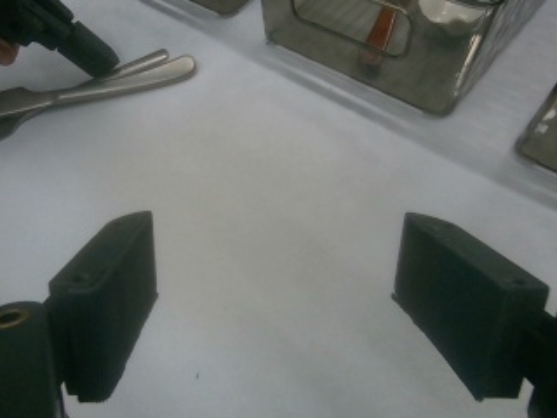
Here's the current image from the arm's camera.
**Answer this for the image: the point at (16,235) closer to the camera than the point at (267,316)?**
no

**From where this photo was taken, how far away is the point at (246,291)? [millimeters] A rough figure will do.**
roughly 201 millimeters

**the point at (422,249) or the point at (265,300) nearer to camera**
the point at (422,249)

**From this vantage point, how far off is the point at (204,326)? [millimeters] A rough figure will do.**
roughly 194 millimeters

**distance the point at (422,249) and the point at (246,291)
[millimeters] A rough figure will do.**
roughly 124 millimeters

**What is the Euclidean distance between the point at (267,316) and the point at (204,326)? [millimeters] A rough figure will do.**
roughly 33 millimeters

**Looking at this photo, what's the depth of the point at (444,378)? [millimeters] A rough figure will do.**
roughly 176 millimeters

